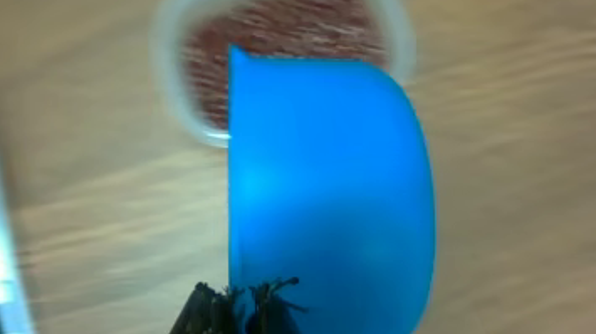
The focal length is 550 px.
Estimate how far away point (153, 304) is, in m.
0.39
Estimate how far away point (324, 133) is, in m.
0.11
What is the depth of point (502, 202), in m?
0.40
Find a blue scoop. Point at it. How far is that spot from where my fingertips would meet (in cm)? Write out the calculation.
Where the fingertips would meet: at (249, 319), depth ≈ 9.5 cm
Blue scoop: at (331, 182), depth ≈ 10.7 cm
Ahead = object depth − fingertip depth = 10.7 − 9.5 = 1.2 cm
Right of the fingertips ≈ 1.6 cm
Down from the fingertips ≈ -2.3 cm
Straight-line distance = √(ahead² + right² + down²) = √(1.2² + 1.6² + (-2.3)²) = 3.0 cm
